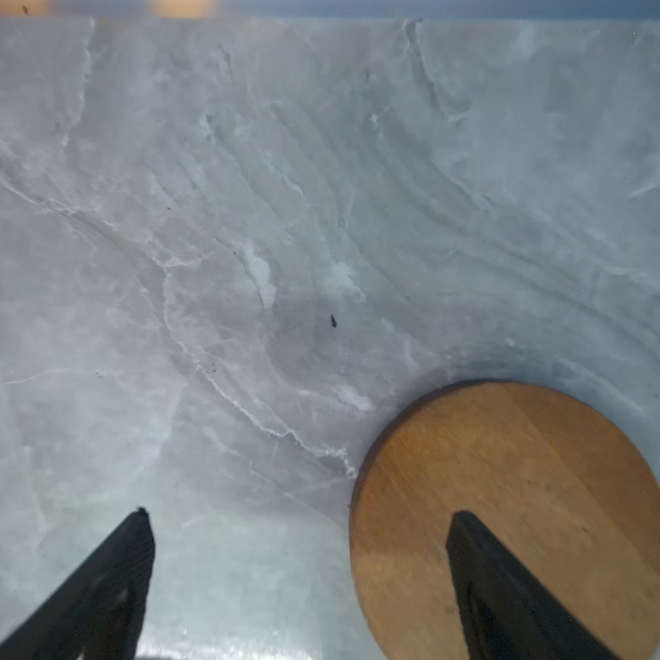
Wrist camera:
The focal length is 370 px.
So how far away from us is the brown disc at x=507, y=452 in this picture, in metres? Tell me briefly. Looks like 0.130 meters.
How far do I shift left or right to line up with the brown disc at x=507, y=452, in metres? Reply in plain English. 0.072 meters right to line up with the brown disc at x=507, y=452.
